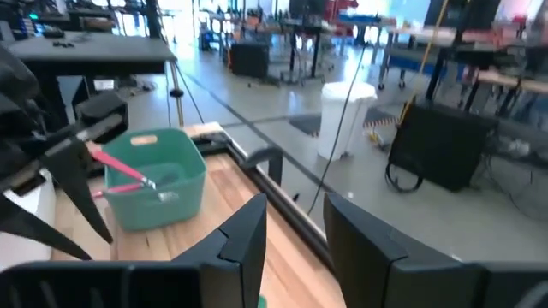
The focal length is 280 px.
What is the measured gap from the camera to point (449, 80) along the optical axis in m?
2.951

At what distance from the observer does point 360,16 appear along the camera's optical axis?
4864mm

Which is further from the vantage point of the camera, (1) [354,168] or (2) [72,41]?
(1) [354,168]

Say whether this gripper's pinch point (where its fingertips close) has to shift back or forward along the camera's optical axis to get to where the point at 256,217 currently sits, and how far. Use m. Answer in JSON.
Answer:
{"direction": "back", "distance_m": 0.027}

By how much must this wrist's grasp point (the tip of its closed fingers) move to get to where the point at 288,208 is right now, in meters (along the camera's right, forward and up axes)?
(0.017, 0.351, -0.069)

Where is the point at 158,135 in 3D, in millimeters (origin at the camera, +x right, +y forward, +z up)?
(-222, 543, 39)

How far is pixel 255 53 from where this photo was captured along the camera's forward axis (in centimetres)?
455.2

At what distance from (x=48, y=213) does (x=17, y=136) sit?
26.9cm

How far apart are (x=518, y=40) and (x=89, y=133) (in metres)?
3.240

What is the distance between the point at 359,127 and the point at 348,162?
328 mm

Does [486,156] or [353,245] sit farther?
[486,156]

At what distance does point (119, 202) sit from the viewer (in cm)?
36.9

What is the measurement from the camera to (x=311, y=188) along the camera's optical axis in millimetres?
2038

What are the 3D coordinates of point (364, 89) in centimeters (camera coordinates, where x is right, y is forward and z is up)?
(76.0, 228.1, 54.7)

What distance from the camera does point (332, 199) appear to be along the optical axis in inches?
3.78

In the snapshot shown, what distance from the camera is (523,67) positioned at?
7.245ft

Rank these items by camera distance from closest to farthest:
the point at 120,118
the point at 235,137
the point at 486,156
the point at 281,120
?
the point at 120,118 < the point at 486,156 < the point at 235,137 < the point at 281,120

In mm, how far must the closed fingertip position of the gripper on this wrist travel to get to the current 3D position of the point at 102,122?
205

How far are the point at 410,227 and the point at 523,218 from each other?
0.864 m

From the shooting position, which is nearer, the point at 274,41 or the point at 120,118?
the point at 120,118

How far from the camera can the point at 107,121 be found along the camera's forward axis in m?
0.239

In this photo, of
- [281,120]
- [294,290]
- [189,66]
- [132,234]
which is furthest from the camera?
[189,66]

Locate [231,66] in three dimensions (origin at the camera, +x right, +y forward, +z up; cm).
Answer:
(-70.0, 479.3, 154.7)

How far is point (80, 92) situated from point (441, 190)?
2.346 m

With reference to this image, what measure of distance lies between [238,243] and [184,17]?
6472 mm

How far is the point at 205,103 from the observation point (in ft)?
11.674

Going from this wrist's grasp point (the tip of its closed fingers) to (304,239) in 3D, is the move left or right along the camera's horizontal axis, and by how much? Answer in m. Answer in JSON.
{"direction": "right", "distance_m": 0.038}
